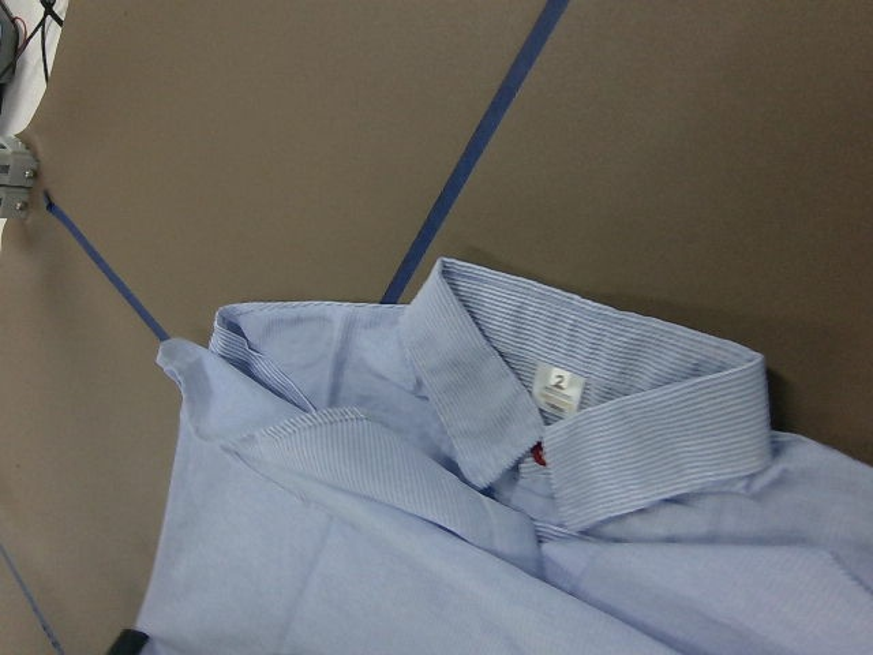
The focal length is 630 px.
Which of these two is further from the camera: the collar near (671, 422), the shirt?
The shirt.

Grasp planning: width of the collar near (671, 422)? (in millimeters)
92mm.

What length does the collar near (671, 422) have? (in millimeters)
168mm.

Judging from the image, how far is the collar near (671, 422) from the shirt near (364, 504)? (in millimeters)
168mm.

